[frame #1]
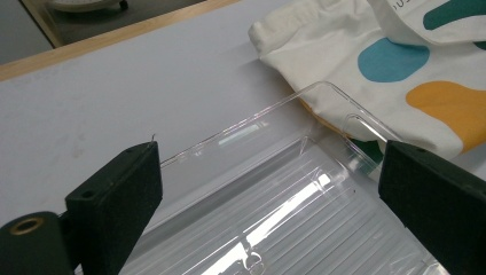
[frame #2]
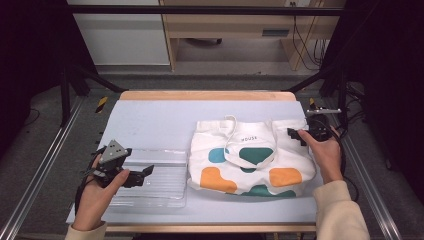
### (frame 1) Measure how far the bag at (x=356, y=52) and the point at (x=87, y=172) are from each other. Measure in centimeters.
31.5 cm

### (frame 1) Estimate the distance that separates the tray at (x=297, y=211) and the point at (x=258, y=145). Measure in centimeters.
8.0 cm

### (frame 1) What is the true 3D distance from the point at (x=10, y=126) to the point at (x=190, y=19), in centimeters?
29.7 cm

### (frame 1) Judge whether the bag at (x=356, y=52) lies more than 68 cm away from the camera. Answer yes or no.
No

